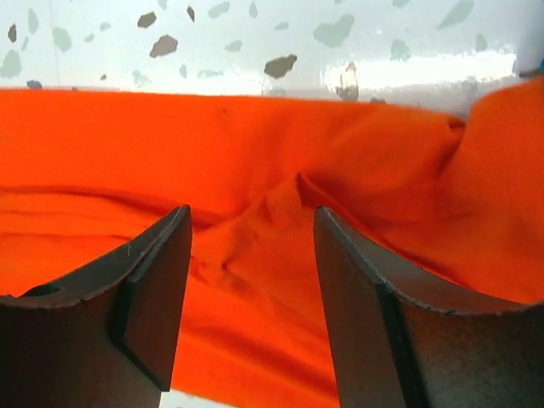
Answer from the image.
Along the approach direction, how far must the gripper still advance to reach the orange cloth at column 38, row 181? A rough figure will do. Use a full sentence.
For the fingertips to be even with the orange cloth at column 38, row 181, the arm must advance 0.10m.
